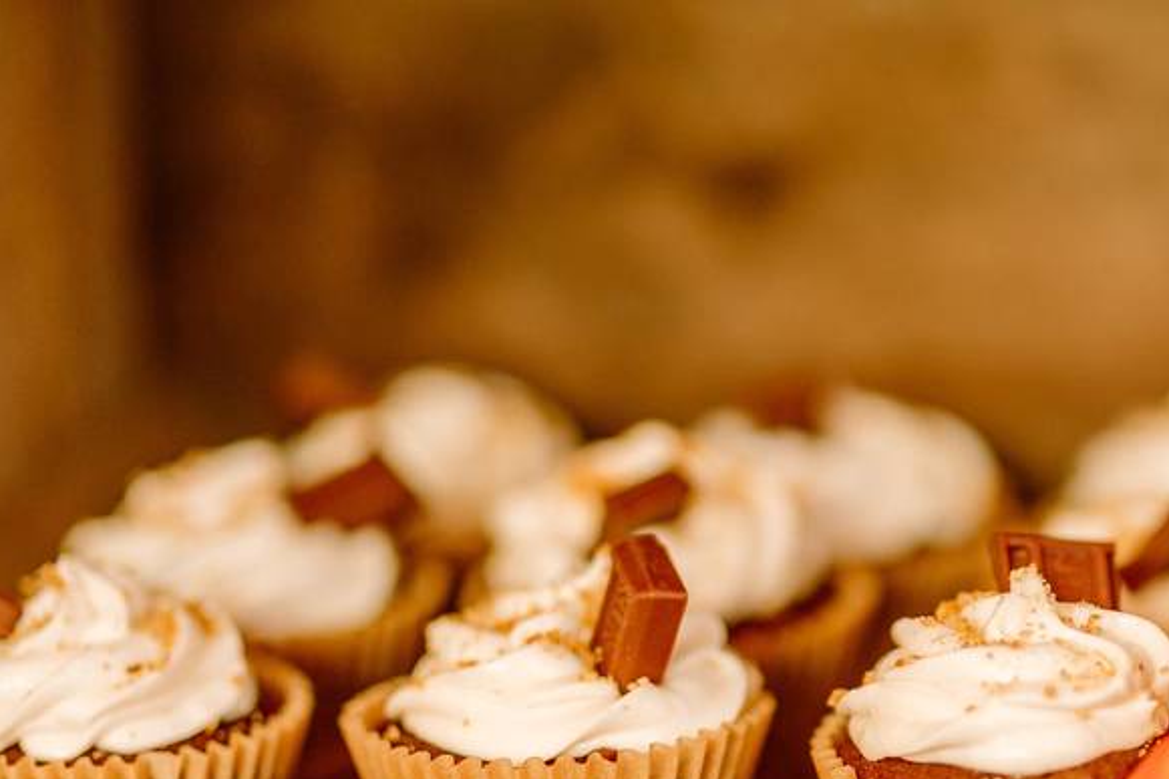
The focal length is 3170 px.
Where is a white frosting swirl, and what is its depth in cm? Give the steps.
Pixel: (560, 681)
Edges: (387, 701), (753, 677)
Apparent size = √((753 - 387)² + (701 - 677)²) = 367 px
Real size ≈ 6.2 cm
Depth = focal length × real size / apparent size = 3170 × 6.2 / 367 = 53.6 cm
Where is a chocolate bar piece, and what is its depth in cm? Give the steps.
Pixel: (638, 612)
Edges: (626, 687), (648, 534)
Apparent size = √((648 - 626)² + (687 - 534)²) = 155 px
Real size ≈ 2.6 cm
Depth = focal length × real size / apparent size = 3170 × 2.6 / 155 = 53.2 cm
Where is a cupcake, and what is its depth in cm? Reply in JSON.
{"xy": [566, 759], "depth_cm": 52.6}
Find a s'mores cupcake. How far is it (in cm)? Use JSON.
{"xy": [996, 753], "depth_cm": 51.0}
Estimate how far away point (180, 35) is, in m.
0.700
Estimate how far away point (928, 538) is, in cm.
68.2
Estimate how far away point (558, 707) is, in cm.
52.7
